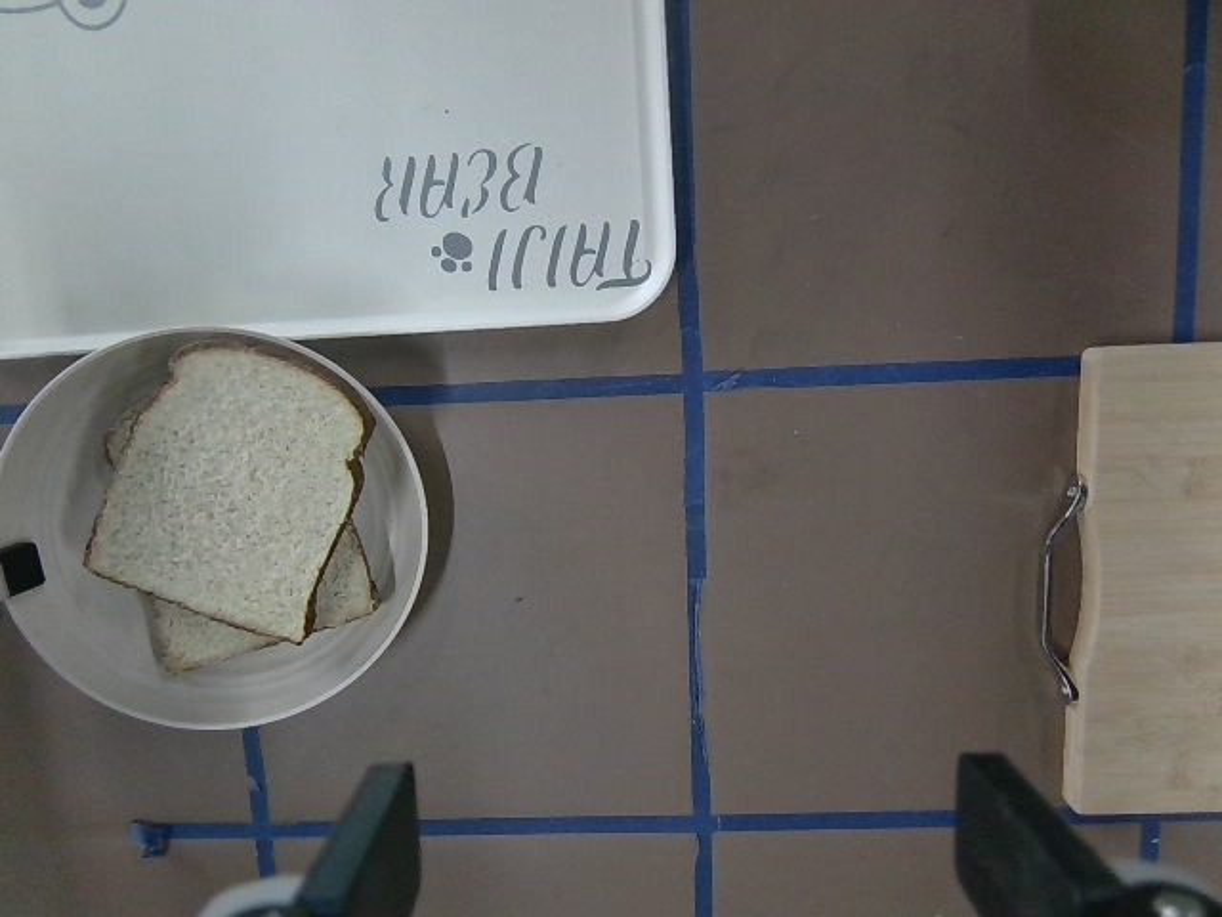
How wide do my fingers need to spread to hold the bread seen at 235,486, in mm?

107

